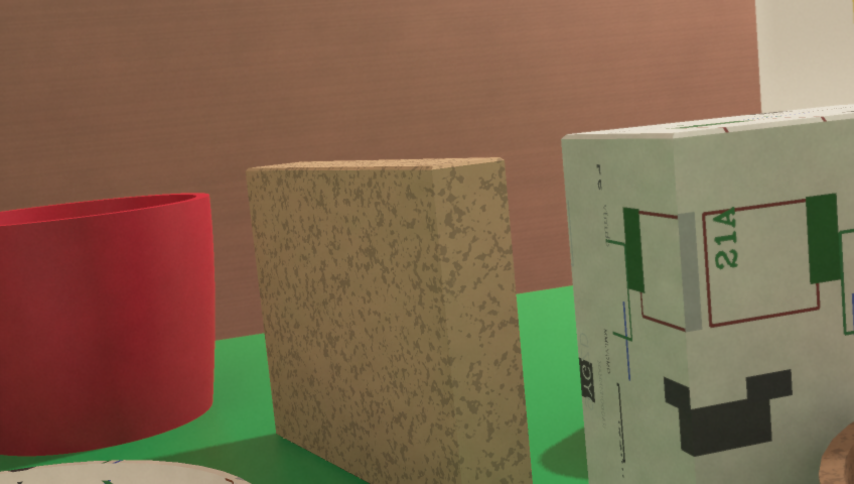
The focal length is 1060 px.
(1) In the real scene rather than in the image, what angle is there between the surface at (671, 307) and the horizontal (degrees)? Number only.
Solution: 90
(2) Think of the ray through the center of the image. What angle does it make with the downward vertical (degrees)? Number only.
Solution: 83
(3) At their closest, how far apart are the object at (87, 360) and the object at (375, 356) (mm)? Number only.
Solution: 36
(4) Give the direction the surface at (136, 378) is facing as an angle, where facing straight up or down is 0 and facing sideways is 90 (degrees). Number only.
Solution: 82
